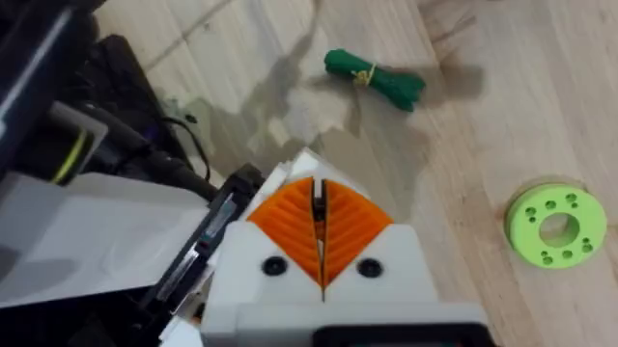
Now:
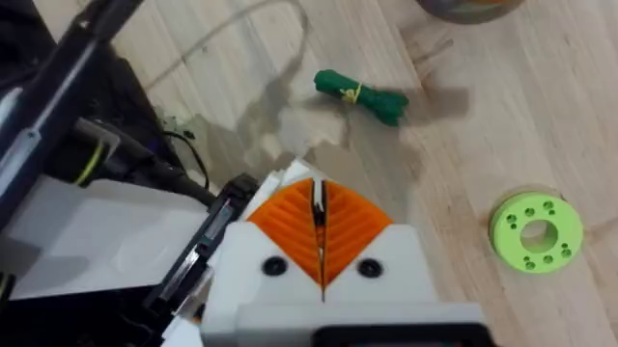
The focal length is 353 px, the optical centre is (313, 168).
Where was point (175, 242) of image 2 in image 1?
[173, 240]
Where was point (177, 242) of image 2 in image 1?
[175, 240]
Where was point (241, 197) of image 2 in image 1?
[245, 191]
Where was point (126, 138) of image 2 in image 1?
[119, 125]
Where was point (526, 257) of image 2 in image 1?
[544, 252]
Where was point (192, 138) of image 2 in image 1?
[194, 122]
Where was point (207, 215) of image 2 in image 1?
[207, 211]
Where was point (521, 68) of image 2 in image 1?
[550, 50]
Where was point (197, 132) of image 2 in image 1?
[199, 116]
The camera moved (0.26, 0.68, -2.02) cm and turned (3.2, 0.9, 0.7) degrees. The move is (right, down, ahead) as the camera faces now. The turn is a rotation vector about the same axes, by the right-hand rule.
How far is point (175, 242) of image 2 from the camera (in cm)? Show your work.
Match in image 1: (173, 240)
Lens distortion: small
Without the rotation = (173, 240) rotated by (-3.2, -0.9, -0.7) degrees = (166, 263)
Shift in y = 263 - 242 = 21 px
Pixels from centre = 263 - 168 = 95 px
Depth = (focal length * move down - pixels from centre * move ahead) / shift = (353 * 0.68 - 95 * (-2.02)) / 21 = (240.04 - (-191.9)) / 21 = 431.94 / 21 = 20.6 cm
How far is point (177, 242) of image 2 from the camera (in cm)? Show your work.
Match in image 1: (175, 240)
Lens distortion: small
Without the rotation = (175, 240) rotated by (-3.2, -0.9, -0.7) degrees = (168, 263)
Shift in y = 263 - 242 = 21 px
Pixels from centre = 263 - 168 = 95 px
Depth = (focal length * move down - pixels from centre * move ahead) / shift = (353 * 0.68 - 95 * (-2.02)) / 21 = (240.04 - (-191.9)) / 21 = 431.94 / 21 = 20.6 cm
